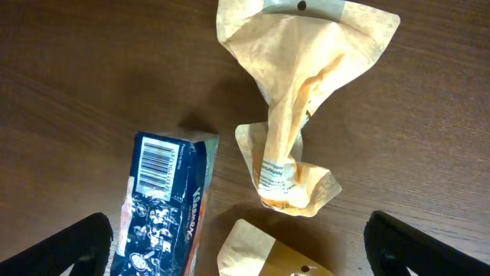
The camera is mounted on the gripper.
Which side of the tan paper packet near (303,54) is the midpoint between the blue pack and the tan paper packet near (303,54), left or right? left
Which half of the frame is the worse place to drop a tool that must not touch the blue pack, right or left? left
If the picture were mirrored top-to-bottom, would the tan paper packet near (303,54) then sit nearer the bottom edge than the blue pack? yes
